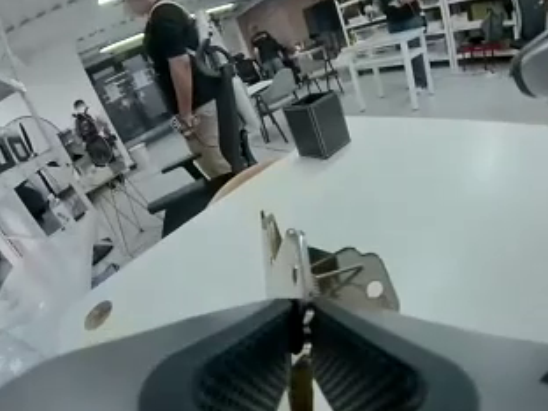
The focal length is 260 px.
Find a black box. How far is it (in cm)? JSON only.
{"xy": [317, 118], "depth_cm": 49.7}
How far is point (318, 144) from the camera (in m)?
0.524
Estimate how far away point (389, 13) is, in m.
2.734
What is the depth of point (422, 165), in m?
0.404
